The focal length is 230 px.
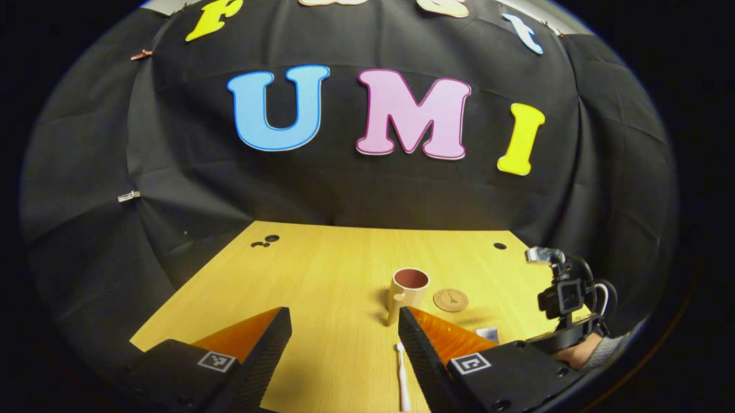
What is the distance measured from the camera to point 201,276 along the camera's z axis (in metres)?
0.44

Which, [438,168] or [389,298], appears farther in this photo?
[438,168]

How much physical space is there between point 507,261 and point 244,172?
0.95 meters

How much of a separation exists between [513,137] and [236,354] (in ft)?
2.88

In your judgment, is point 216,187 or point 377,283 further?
point 216,187

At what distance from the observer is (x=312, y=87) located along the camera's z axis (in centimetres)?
54.5

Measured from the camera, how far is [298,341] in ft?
1.06

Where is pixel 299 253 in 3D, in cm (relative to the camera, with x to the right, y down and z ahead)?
(-19.8, 15.6, 60.8)

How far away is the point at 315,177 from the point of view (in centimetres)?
69.9

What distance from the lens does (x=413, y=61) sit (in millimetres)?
520

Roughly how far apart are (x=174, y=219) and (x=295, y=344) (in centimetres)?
71.4

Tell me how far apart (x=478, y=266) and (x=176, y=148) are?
1110 mm

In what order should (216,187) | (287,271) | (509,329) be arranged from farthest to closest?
1. (216,187)
2. (287,271)
3. (509,329)

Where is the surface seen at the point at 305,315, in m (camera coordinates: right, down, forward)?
(-0.124, 0.254, 0.391)

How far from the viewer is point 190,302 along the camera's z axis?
34.3 centimetres

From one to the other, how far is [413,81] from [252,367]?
731mm

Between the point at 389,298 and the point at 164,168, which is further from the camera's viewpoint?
the point at 164,168

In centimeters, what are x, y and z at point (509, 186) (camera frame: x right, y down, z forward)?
(54.0, -8.9, 71.6)

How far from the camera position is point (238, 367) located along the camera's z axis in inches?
2.27

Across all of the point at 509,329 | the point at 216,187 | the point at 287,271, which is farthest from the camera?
the point at 216,187

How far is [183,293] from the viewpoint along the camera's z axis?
35.9 centimetres

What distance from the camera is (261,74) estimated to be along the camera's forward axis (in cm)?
49.7

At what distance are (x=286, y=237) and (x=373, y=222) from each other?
310 millimetres
